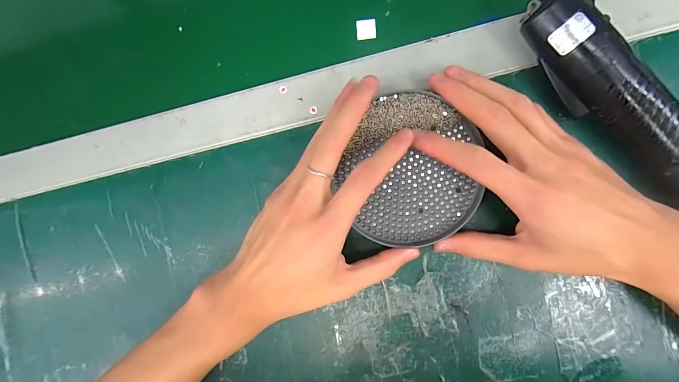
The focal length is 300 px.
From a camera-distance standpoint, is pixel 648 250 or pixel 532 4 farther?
pixel 532 4

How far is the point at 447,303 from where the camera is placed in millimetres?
240

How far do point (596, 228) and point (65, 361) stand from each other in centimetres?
43.6

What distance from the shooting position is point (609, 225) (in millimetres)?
184

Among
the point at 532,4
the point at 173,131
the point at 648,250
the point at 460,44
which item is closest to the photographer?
the point at 648,250

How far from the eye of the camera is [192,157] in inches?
10.19

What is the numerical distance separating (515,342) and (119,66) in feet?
2.666

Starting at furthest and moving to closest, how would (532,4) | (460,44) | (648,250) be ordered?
(460,44) > (532,4) > (648,250)

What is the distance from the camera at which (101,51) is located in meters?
0.594

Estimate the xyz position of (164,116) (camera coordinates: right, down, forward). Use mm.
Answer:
(-147, -63, 256)

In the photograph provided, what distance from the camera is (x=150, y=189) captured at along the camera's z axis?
262 millimetres

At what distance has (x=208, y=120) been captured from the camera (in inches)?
10.17

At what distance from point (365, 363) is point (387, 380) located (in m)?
0.022

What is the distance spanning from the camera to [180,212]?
0.262 m

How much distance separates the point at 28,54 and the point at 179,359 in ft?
1.697

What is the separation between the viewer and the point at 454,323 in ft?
0.786

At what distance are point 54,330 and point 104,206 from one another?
13.0cm

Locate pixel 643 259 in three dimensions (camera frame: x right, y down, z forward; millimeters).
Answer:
(183, 41, 184)

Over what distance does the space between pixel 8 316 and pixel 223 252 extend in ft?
0.739

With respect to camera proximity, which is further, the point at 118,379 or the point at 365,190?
the point at 118,379

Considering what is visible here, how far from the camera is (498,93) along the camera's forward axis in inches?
8.03

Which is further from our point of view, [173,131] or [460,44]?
[173,131]

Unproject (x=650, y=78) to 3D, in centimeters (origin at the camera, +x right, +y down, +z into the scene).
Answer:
(19.2, -6.9, 18.8)
